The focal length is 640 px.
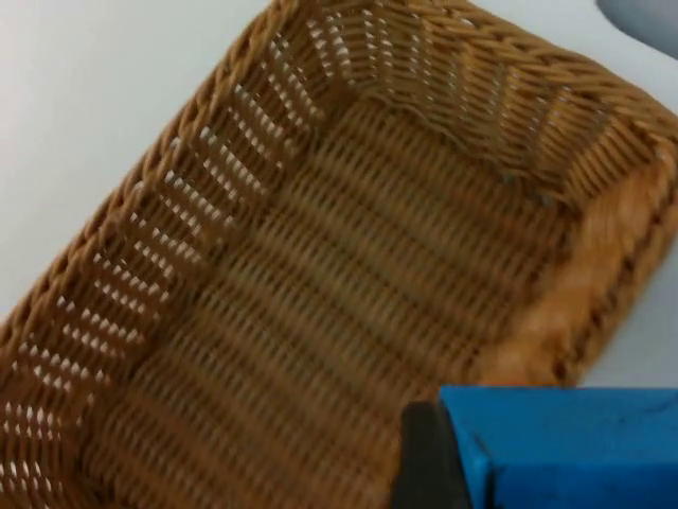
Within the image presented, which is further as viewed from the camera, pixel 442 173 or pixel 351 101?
pixel 351 101

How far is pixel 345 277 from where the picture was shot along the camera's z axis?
0.305m

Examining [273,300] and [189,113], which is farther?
[273,300]

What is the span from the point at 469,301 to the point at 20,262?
0.243 m

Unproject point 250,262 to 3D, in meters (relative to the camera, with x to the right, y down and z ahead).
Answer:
(-0.043, -0.005, 0.317)

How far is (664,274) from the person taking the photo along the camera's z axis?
0.947 ft

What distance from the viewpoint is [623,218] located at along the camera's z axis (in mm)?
251

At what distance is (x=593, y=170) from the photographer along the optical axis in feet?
0.901

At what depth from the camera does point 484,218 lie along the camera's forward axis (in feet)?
0.993

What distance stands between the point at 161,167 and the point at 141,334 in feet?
0.271

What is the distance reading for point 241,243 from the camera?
1.059ft

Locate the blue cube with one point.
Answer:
(572,446)

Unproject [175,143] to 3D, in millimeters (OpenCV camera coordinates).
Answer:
(-72, -57, 286)

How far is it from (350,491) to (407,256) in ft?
0.354

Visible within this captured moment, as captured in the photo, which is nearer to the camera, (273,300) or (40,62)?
(273,300)

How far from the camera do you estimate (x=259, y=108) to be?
0.304 meters

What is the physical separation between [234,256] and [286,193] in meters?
0.041

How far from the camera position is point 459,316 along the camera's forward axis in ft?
0.946
